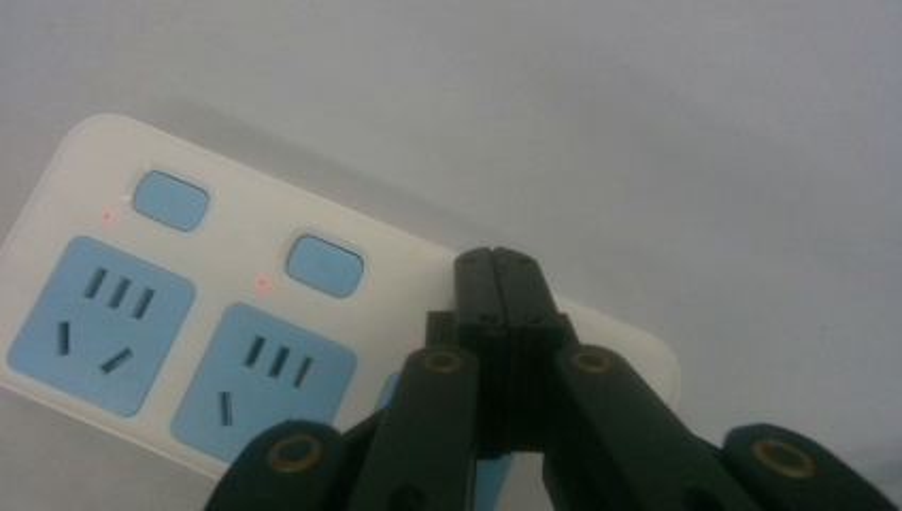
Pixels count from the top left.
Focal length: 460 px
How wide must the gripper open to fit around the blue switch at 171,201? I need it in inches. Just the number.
0.4

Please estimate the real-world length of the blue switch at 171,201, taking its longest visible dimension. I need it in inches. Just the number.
0.7

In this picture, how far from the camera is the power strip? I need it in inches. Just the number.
4.3

